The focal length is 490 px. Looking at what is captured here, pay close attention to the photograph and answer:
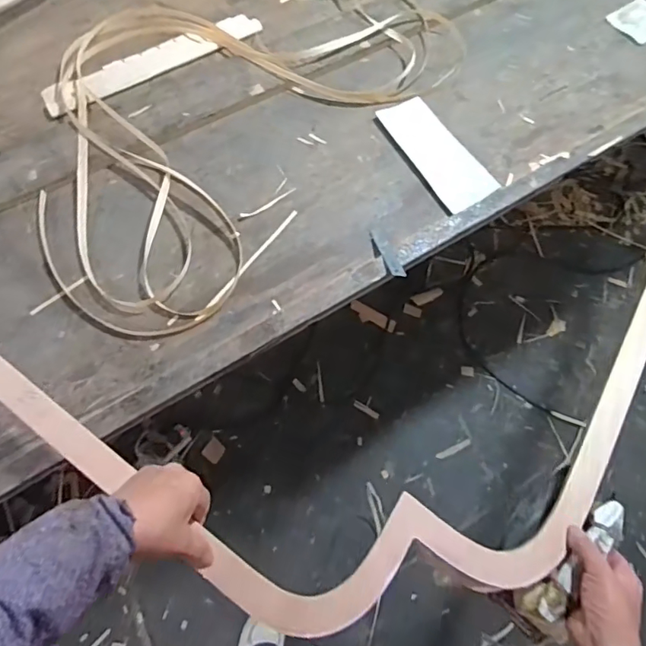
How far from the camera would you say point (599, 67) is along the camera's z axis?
901 millimetres

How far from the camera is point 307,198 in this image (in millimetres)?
768

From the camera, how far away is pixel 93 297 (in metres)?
0.714

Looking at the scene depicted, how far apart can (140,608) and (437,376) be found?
3.278 feet

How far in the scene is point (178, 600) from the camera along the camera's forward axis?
4.516 ft

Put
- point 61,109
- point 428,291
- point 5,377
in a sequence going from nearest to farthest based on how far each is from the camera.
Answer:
point 5,377 < point 61,109 < point 428,291

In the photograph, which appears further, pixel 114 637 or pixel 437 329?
pixel 437 329

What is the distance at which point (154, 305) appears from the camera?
70.4cm

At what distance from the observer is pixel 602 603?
1.746ft

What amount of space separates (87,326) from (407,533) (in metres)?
0.493

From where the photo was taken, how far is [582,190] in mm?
1796

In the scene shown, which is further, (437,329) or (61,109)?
(437,329)

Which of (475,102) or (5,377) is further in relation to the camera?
(475,102)

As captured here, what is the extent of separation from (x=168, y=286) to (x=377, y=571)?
44.9 centimetres

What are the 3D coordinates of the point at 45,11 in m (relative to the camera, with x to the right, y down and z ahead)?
(-0.538, -0.603, 0.871)

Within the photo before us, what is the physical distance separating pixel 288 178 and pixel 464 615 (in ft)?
3.961

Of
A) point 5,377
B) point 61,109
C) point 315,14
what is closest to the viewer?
point 5,377

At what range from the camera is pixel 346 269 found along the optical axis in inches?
28.64

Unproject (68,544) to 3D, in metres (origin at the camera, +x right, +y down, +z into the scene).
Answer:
(-0.201, 0.169, 0.424)

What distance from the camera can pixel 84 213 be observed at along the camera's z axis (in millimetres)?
749

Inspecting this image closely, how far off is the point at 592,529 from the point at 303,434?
982mm

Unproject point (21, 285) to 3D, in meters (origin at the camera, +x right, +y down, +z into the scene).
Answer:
(-0.439, -0.060, 0.721)

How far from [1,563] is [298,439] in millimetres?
1122
